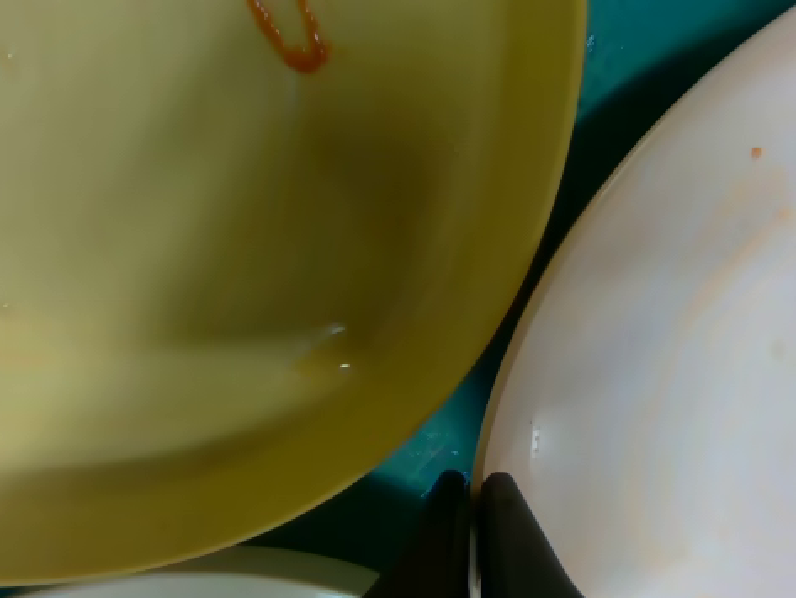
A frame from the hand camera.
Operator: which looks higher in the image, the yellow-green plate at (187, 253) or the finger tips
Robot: the yellow-green plate at (187, 253)
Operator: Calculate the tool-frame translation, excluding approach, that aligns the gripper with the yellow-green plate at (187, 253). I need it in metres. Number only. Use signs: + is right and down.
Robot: -0.051, -0.037
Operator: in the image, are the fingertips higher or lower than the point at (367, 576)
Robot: higher
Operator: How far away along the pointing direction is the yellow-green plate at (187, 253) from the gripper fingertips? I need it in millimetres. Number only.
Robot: 22
